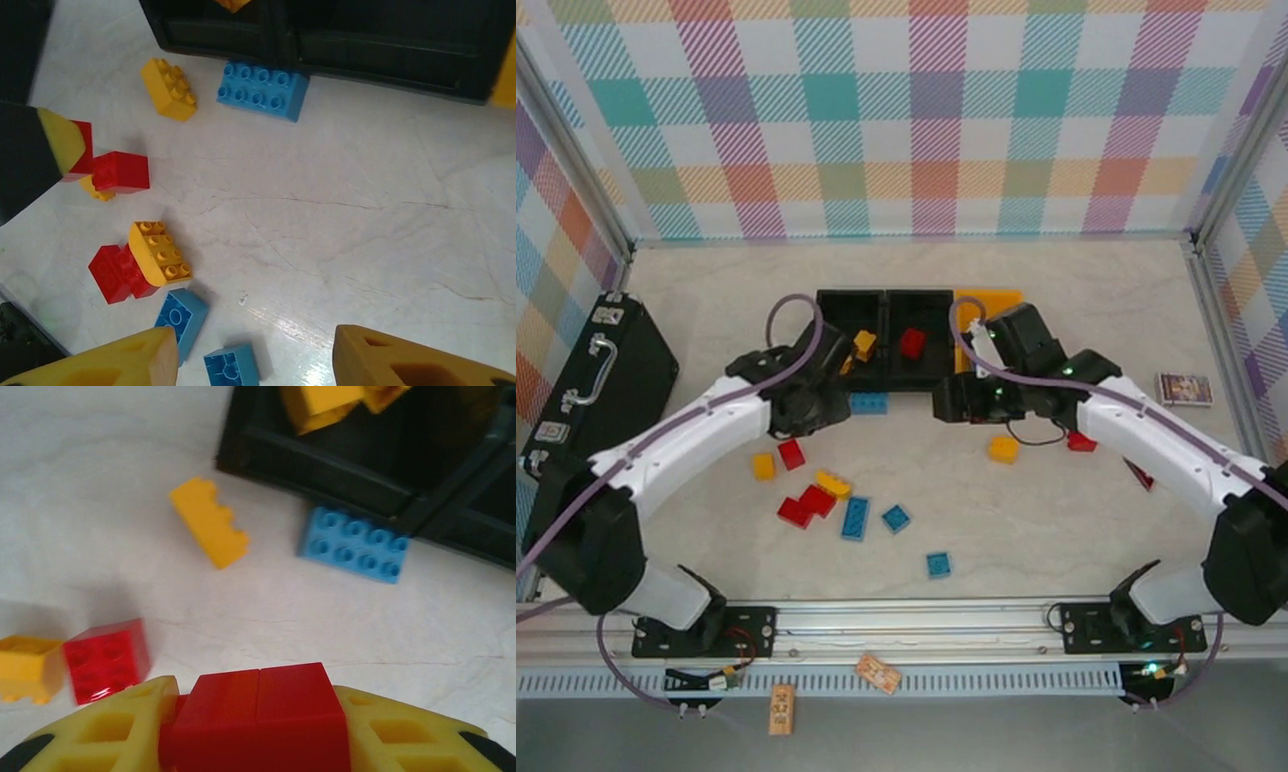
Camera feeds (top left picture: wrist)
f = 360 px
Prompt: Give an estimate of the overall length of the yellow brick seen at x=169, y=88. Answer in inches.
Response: 2.2

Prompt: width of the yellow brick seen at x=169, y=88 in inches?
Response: 1.4

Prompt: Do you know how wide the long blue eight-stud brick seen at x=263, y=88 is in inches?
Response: 1.2

